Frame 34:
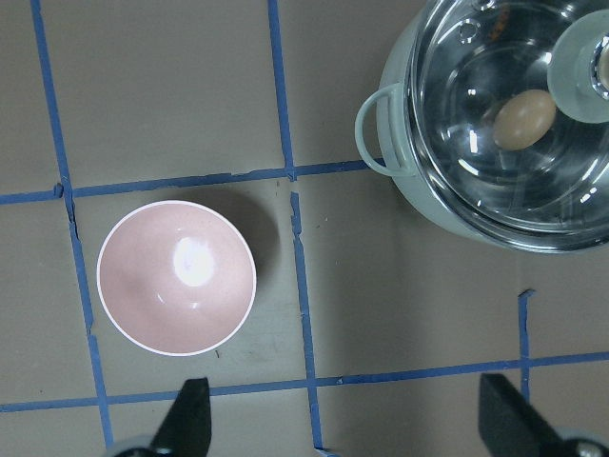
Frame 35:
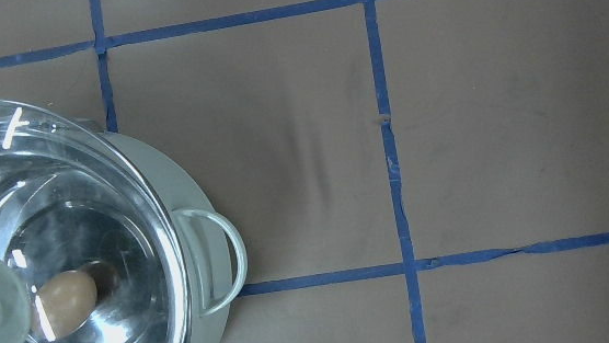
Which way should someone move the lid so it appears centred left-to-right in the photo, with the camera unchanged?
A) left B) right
B)
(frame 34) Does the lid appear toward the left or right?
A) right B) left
A)
